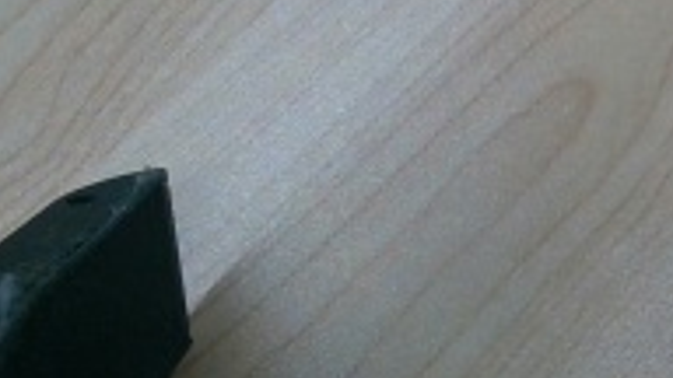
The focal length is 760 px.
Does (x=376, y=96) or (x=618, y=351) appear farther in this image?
(x=376, y=96)

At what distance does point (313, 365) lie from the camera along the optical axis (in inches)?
3.87

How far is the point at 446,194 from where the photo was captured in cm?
10.5

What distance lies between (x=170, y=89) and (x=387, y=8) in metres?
0.035

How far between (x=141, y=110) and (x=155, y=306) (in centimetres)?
4.1

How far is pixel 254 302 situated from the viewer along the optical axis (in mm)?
103

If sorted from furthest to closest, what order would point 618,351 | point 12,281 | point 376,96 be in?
point 376,96, point 618,351, point 12,281

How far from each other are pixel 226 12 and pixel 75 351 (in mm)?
66

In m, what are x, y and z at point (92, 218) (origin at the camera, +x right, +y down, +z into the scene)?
(-0.024, 0.003, 0.082)

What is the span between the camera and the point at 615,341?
3.66 inches

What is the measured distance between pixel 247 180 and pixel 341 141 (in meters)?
0.014

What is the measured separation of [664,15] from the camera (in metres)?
0.113

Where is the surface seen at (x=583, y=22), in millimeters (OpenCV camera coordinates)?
(38, -26, 114)

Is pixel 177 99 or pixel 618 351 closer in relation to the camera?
pixel 618 351

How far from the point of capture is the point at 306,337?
0.328 ft

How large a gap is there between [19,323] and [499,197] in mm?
62

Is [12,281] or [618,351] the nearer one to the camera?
[12,281]

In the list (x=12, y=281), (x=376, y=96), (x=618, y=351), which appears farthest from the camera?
(x=376, y=96)

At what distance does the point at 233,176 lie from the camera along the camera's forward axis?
0.367ft

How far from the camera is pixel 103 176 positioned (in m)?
0.115

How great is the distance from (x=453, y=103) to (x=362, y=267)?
0.093ft

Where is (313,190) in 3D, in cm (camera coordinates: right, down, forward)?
(-0.3, 0.0, 10.9)

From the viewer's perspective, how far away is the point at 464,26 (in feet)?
0.383
